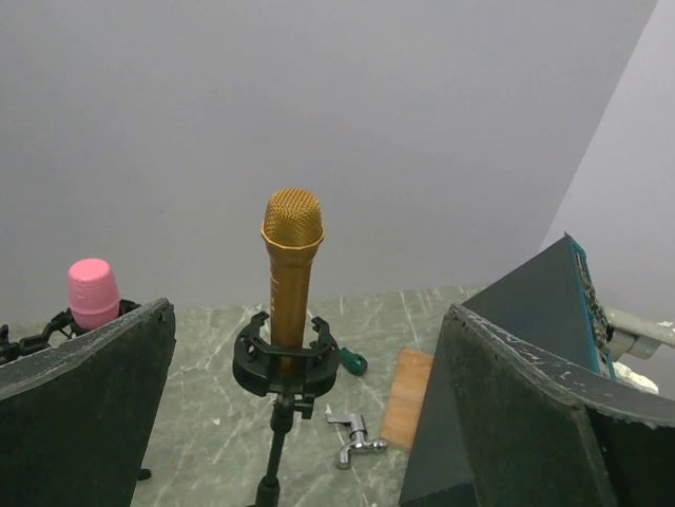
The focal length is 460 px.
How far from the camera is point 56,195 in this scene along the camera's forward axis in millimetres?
700

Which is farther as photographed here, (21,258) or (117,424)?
(21,258)

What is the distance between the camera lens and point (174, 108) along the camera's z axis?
69.0 centimetres

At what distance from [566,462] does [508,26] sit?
883 mm

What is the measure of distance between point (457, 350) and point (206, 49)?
2.170 feet

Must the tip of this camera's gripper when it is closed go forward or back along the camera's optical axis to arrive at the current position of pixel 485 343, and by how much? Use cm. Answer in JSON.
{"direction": "back", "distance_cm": 4.0}

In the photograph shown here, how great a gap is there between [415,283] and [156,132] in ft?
2.107

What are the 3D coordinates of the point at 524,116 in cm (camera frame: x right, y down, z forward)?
(37.2, -27.2, 91.3)

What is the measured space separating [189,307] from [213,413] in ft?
0.852

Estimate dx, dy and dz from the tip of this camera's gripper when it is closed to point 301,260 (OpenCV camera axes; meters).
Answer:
(-0.019, -0.013, 0.212)

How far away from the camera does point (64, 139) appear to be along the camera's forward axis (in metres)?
0.662

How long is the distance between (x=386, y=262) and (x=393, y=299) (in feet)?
0.298

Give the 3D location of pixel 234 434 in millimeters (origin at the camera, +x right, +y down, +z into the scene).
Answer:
(-154, 270, 672)

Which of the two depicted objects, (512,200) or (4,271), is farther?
(512,200)

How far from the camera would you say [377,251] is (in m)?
0.976

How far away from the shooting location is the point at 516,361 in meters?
0.095

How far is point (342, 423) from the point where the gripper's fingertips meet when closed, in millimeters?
609

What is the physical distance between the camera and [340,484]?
63.6 cm

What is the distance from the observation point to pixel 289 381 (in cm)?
42.4

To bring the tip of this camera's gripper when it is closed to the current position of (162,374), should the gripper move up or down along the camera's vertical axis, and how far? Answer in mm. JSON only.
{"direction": "down", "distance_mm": 19}

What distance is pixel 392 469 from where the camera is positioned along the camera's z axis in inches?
26.37

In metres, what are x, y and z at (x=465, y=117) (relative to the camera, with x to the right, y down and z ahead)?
(0.243, -0.257, 0.870)

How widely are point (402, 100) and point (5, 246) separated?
2.310 ft

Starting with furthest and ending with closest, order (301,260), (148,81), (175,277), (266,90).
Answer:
(175,277), (266,90), (148,81), (301,260)

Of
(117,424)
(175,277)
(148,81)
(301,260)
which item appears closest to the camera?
(117,424)

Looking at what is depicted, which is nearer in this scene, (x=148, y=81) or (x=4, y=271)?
(x=148, y=81)

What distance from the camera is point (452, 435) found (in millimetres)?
612
